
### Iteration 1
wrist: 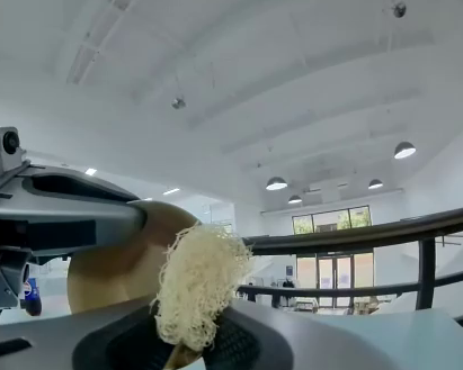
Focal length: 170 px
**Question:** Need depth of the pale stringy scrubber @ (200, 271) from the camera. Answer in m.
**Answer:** 0.07 metres

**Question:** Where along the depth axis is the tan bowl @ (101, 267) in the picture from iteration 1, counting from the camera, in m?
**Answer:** 0.09 metres


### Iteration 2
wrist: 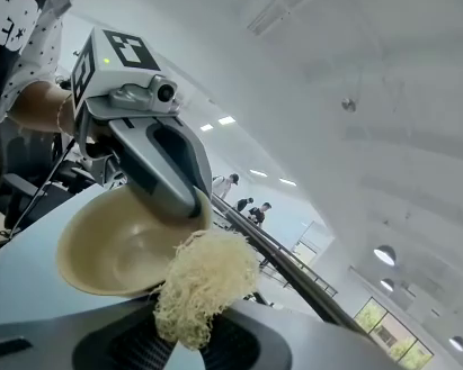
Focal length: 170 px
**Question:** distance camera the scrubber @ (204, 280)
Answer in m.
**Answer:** 0.07 metres

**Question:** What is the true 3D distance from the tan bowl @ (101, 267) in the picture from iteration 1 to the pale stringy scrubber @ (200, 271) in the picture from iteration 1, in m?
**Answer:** 0.09 metres

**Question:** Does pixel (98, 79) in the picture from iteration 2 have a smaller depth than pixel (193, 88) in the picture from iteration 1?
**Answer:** yes

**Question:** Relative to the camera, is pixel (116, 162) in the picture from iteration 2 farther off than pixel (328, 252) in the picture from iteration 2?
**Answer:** no

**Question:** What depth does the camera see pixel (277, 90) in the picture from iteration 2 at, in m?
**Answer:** 3.01 metres

